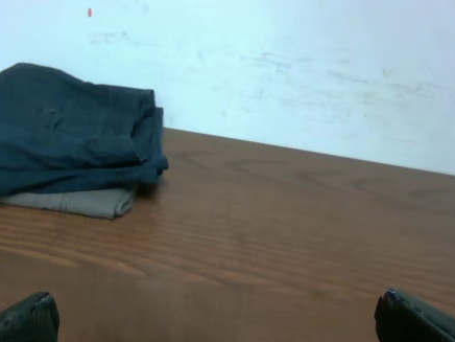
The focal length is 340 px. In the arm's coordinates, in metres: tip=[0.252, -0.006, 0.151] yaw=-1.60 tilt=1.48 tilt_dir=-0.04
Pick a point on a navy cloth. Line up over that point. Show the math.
Navy cloth: pixel (41, 132)
Spot straight below the gripper: below the image
Offset right in the image ≈ -0.192 m
Offset up in the image ≈ 0.310 m
Image right, in the arm's axes = (cos(yaw), sin(yaw)) = (cos(-1.60), sin(-1.60)) = (-0.029, -1.000)
Image up, in the arm's axes = (-sin(yaw), cos(yaw)) = (1.000, -0.029)
Move = offset right · image right + offset up · image up = -0.192 · (-0.029, -1.000) + 0.310 · (1.000, -0.029) = (0.316, 0.183) m
New position = tip + move = (0.252, -0.006) + (0.316, 0.183) = (0.568, 0.177) m
Distance to move = √(0.316² + 0.183²) = 0.365 m
Lined up to begin with (within 0.02 m)? 0.365 ≥ 0.02, so no
